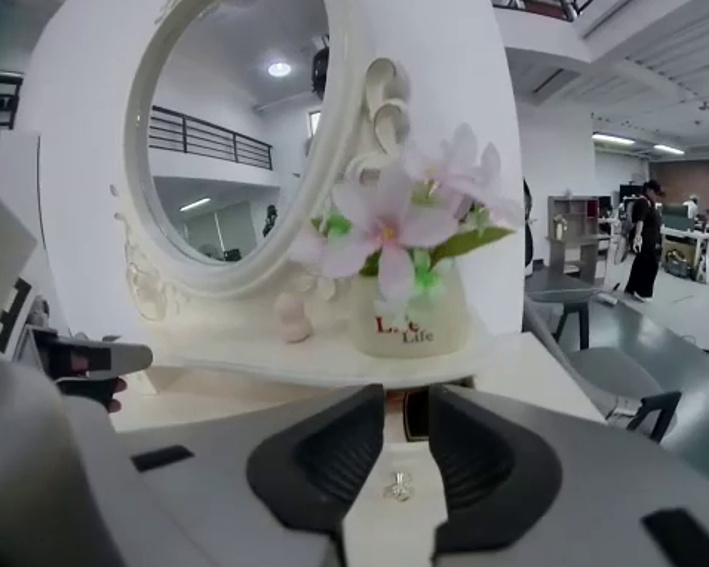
[request] I'm trying to figure out if the flower pot near (408, 322) or the spot at (288, 457) is closer to the camera. Which?
[reply] spot at (288, 457)
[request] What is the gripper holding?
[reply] a small white card-like piece with a silvery ornament
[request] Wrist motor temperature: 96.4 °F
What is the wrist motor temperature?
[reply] The wrist motor temperature is 96.4 °F.
[request] Checking: how far is the spot at (246, 91) from my camera right now? [meters]
[reply] 3.009
[request] Pick the nearer of the spot at (248, 131) and the spot at (530, 94).
[reply] spot at (530, 94)
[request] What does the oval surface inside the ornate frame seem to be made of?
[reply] mirrored glass
[request] Estimate the camera's range to the spot at (224, 146). [meters]
[reply] 2.966
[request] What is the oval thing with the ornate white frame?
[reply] a mirror
